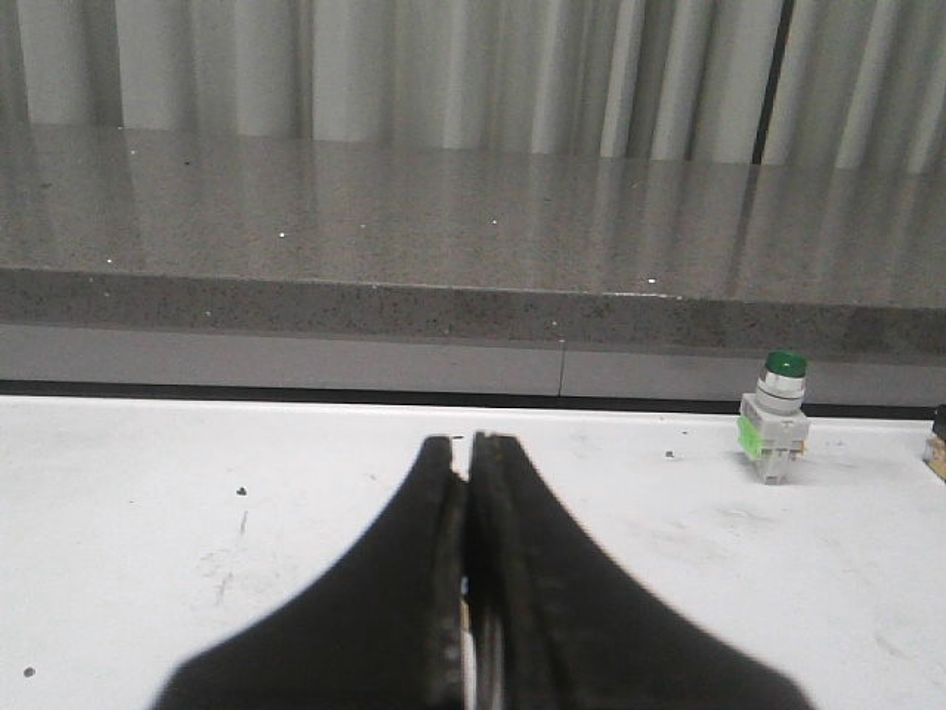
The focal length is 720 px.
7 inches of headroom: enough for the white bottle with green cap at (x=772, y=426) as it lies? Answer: yes
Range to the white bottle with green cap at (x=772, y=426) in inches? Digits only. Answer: 17.8
